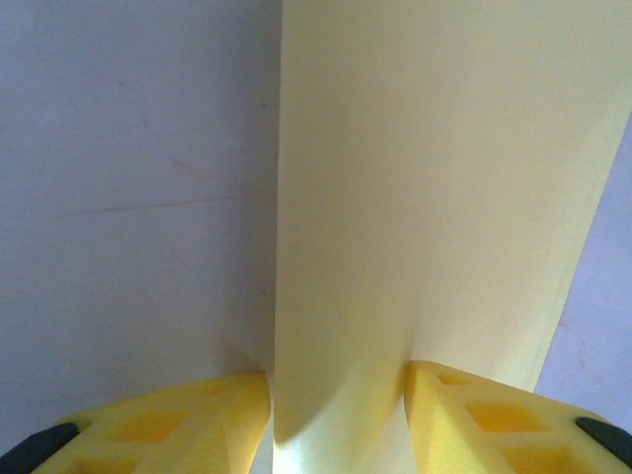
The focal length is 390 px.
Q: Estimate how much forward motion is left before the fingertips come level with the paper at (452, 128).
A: approximately 0.008 meters
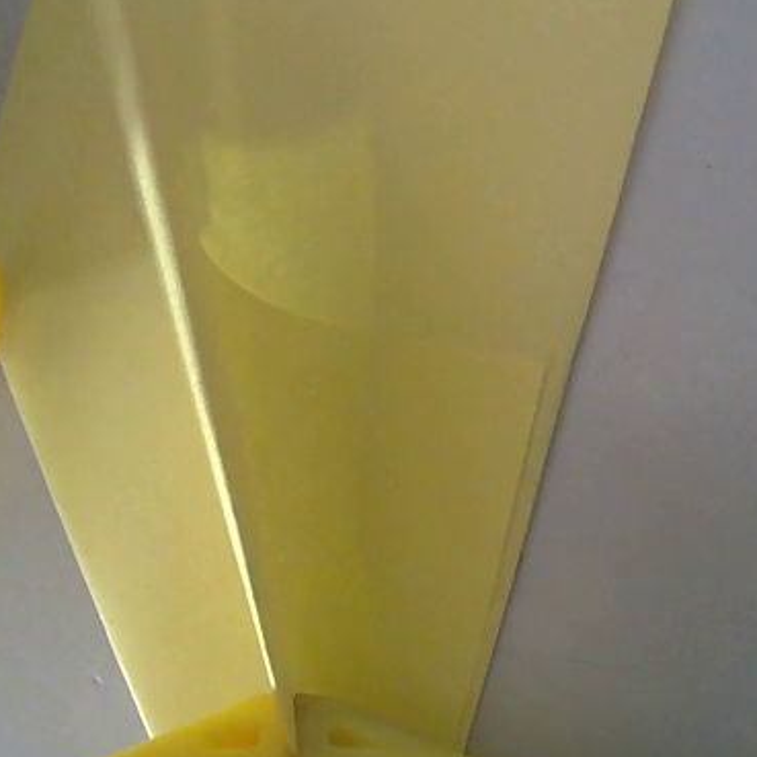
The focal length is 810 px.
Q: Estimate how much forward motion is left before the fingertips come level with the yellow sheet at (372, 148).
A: approximately 0.042 meters
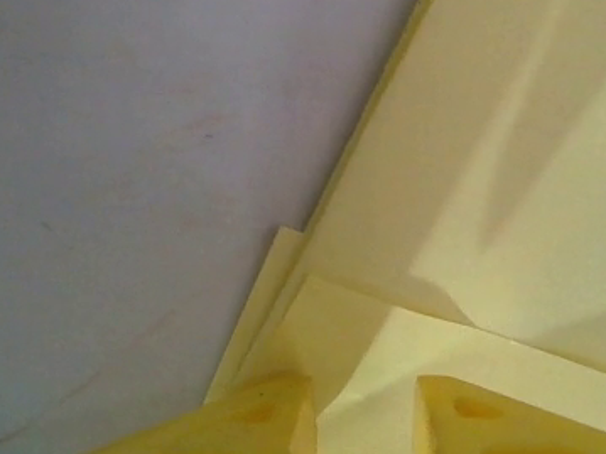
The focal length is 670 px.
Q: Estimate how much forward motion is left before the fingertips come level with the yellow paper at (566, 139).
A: approximately 0.035 meters
